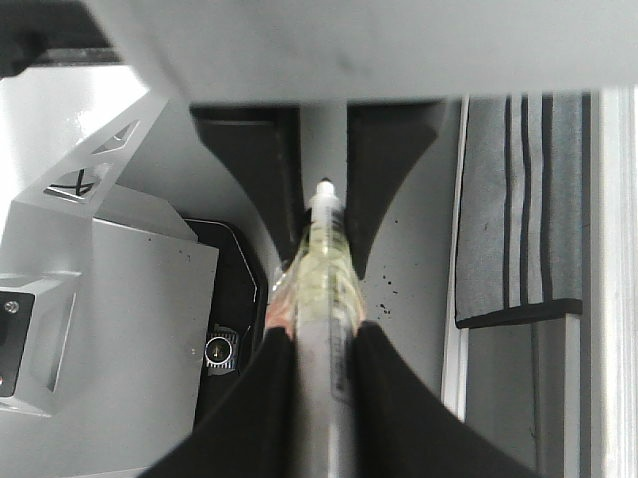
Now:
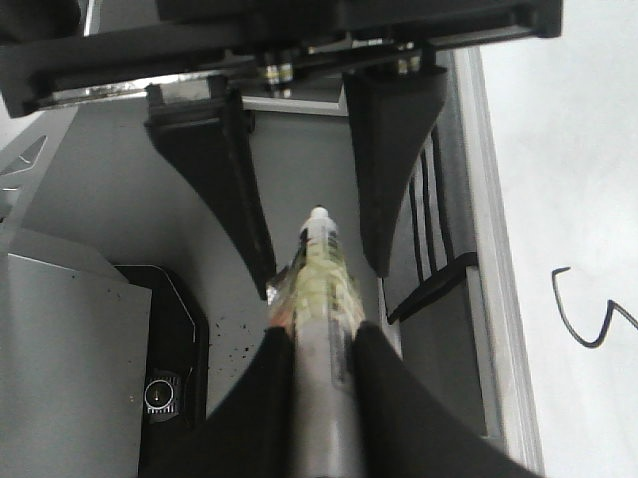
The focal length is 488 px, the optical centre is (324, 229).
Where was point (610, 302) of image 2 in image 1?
out of view
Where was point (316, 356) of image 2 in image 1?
moved
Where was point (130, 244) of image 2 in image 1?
[200, 196]
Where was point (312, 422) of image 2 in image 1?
moved
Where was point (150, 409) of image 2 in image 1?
[209, 363]
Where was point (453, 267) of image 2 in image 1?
[550, 307]
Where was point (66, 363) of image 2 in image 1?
[139, 323]
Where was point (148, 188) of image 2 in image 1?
hidden
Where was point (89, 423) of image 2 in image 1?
[155, 378]
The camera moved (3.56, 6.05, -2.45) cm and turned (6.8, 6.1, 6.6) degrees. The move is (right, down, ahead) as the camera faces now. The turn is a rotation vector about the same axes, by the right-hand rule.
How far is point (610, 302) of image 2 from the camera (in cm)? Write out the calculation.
Match in image 1: out of view, so can't triangulate
Depth by eye ≈ 25.3 cm
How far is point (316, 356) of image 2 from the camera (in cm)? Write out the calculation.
Match in image 1: it moved, so can't triangulate
Depth by eye ≈ 10.2 cm
